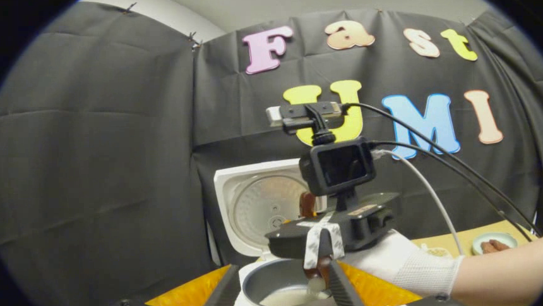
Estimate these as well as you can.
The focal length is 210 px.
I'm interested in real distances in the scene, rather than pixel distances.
(1) What distance is there between the point at <288, 181> and the point at <410, 125>?
Solution: 27.7 inches
(2) Is the point at <163, 269> farther from the camera than the point at <211, 122>, or is it the other way around?
Solution: the point at <211, 122>
(3) Tell me the distance from the viewpoint to the point at <410, 125>.
Solution: 29.8 inches
(4) Of the point at <288, 181> and the point at <202, 102>, which one is farther from the camera?
Solution: the point at <202, 102>
(5) What's the length of the vector from the point at <143, 299> to the point at <163, 269>?
Solution: 8.5 inches
